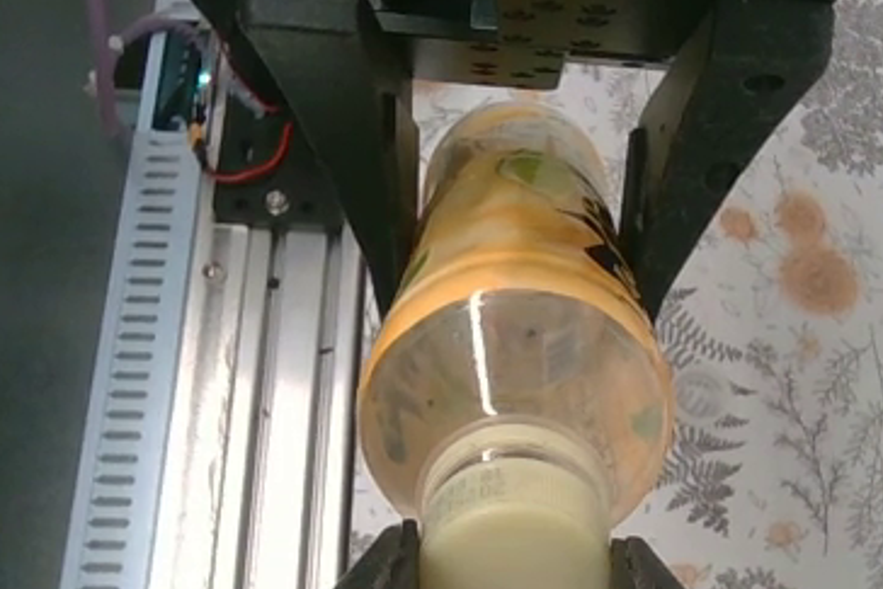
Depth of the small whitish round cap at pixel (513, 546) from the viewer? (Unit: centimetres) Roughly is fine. 14 cm
